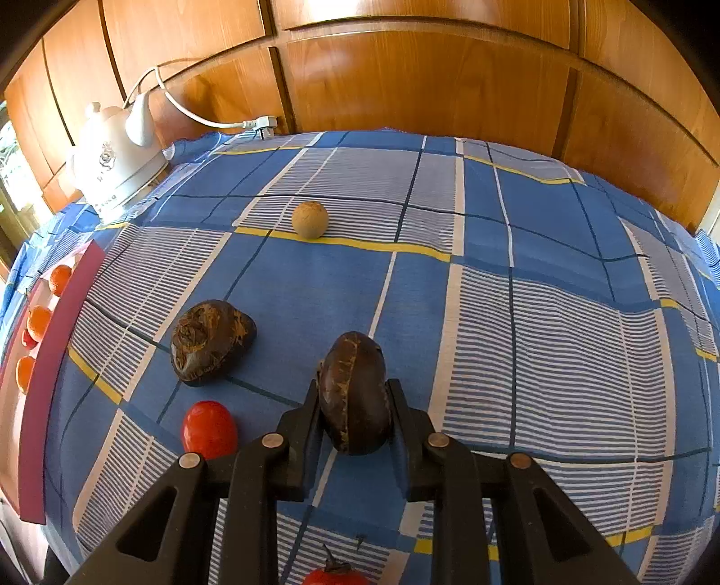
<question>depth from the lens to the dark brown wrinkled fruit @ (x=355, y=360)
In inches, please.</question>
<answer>3.7 inches.</answer>
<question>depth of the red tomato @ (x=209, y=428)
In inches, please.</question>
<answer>3.8 inches.</answer>
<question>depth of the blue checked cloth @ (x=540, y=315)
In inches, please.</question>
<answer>5.3 inches.</answer>
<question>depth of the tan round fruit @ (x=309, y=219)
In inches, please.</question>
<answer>6.8 inches.</answer>
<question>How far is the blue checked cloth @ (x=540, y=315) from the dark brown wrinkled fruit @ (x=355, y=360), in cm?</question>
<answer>11.5 centimeters.</answer>
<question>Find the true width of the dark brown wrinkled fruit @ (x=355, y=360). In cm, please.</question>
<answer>2.4 centimeters.</answer>
